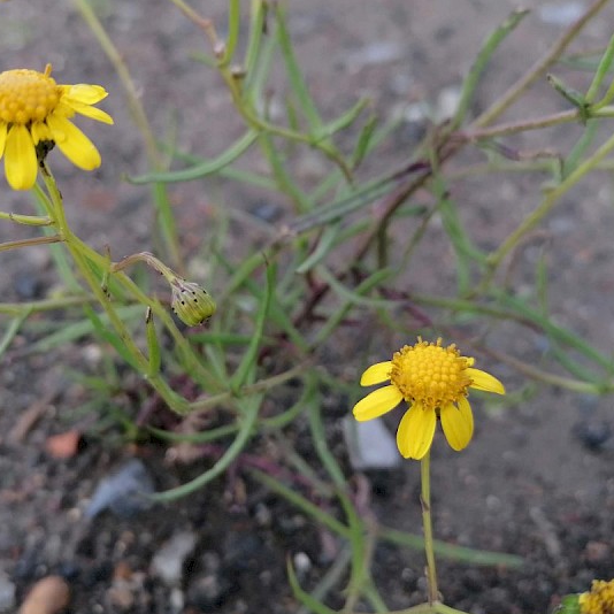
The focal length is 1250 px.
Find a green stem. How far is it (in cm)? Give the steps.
Position in the image: (428, 527)
Endpoints: (427, 451), (432, 601)
Size in pixels = sqrt((432 - 427)**2 + (601 - 451)**2) = 150 px
Physical size ~ 1.7 cm
Depth = focal length * physical size / size in pixels = 1250 * 1.7 / 150 = 14.2 cm
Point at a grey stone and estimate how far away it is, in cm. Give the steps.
Position in the image: (123, 492)
Endpoints: (85, 515), (151, 475)
Size in pixels = sqrt((151 - 85)**2 + (515 - 475)**2) = 77 px
Physical size ~ 1.2 cm
Depth = focal length * physical size / size in pixels = 1250 * 1.2 / 77 = 19.5 cm
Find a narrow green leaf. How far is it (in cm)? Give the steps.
Position in the image: (296, 74)
Endpoints: (277, 5), (314, 132)
Size in pixels = sqrt((314 - 277)**2 + (132 - 5)**2) = 132 px
Physical size ~ 2.0 cm
Depth = focal length * physical size / size in pixels = 1250 * 2.0 / 132 = 18.9 cm
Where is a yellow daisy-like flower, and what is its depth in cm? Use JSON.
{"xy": [25, 125], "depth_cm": 13.4}
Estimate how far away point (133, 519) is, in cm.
19.2
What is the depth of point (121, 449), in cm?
20.1
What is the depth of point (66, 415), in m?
0.20
